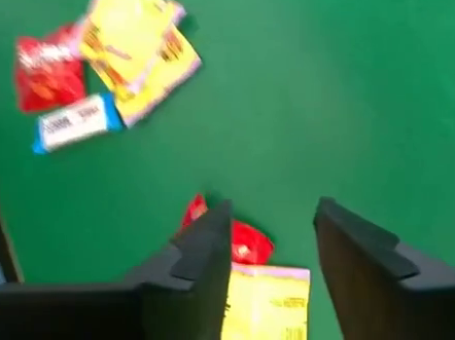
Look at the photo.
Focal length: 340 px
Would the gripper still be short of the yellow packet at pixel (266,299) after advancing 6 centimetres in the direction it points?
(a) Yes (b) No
(a) Yes
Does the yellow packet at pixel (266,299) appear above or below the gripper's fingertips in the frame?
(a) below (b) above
(a) below
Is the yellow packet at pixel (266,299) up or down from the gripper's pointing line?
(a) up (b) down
(b) down
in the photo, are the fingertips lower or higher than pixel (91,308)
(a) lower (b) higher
(b) higher
